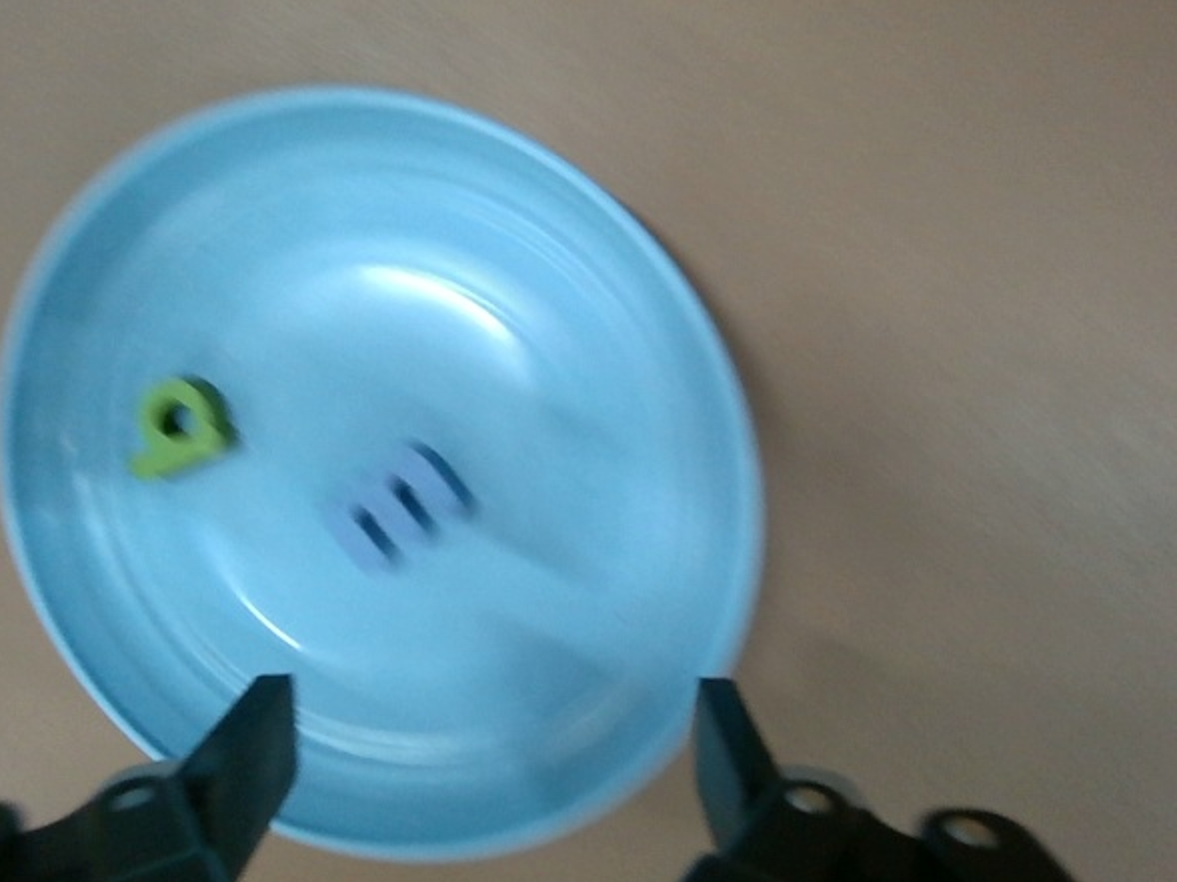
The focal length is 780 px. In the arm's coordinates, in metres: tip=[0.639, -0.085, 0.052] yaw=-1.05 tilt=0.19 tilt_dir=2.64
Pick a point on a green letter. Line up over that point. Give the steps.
Green letter: pixel (183, 427)
Where the gripper would land: (532, 633)
Error right in the picture ~ -0.097 m
Error up in the picture ~ 0.056 m
Picture right, in the arm's axes = (cos(yaw), sin(yaw)) = (cos(-1.05), sin(-1.05)) = (0.498, -0.867)
Picture up, in the arm's axes = (-sin(yaw), cos(yaw)) = (0.867, 0.498)
Move = error right * picture right + error up * picture up = -0.097 * (0.498, -0.867) + 0.056 * (0.867, 0.498) = (0.000, 0.112) m
New position = tip + move = (0.639, -0.085) + (0.000, 0.112) = (0.639, 0.027) m
Length of the move = sqrt(0.000**2 + 0.112**2) = 0.112 m
Already lined up (within 0.02 m)? 0.112 >= 0.02, so no
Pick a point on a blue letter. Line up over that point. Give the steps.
Blue letter: pixel (401, 505)
Where the gripper would land: (532, 633)
Error right in the picture ~ -0.034 m
Error up in the picture ~ 0.036 m
Picture right, in the arm's axes = (cos(yaw), sin(yaw)) = (cos(-1.05), sin(-1.05)) = (0.498, -0.867)
Picture up, in the arm's axes = (-sin(yaw), cos(yaw)) = (0.867, 0.498)
Move = error right * picture right + error up * picture up = -0.034 * (0.498, -0.867) + 0.036 * (0.867, 0.498) = (0.014, 0.047) m
New position = tip + move = (0.639, -0.085) + (0.014, 0.047) = (0.653, -0.038) m
Length of the move = sqrt(0.014**2 + 0.047**2) = 0.049 m
Already lined up (within 0.02 m)? 0.049 >= 0.02, so no
